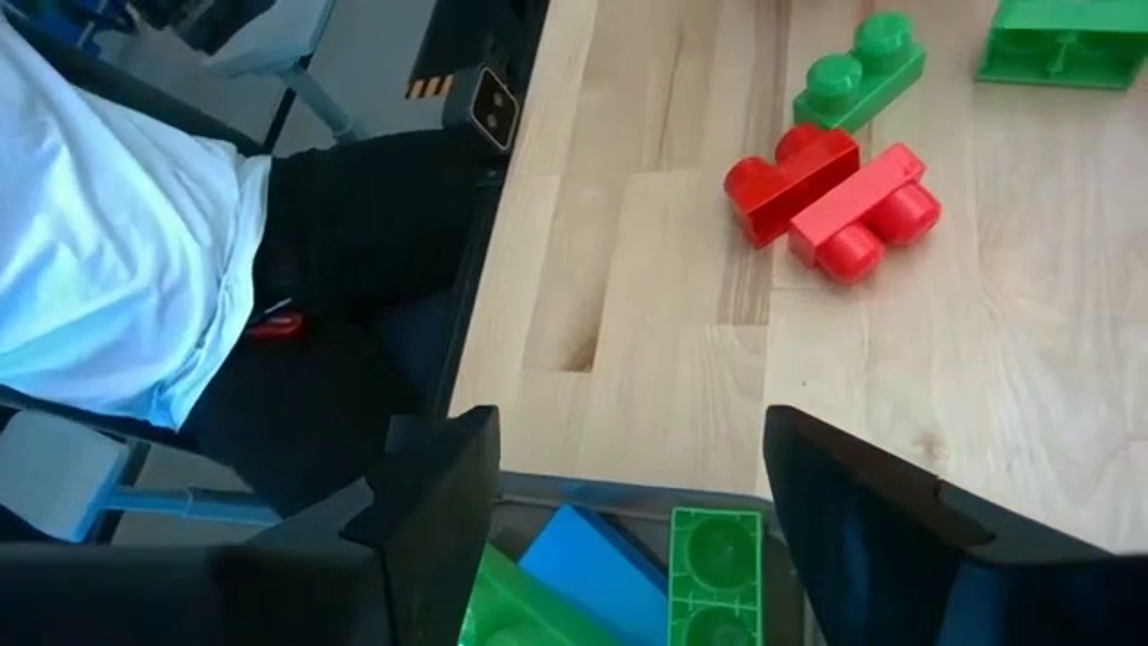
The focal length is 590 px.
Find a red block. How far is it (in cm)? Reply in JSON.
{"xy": [772, 191], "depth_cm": 29.2}
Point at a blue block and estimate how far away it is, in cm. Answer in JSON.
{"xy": [583, 558], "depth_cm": 25.8}
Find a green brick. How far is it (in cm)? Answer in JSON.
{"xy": [854, 81], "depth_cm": 29.2}
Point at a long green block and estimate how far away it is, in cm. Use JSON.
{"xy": [1062, 42], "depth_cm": 26.8}
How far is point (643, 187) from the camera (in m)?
0.363
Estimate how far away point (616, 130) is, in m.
0.388
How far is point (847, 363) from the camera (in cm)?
28.0
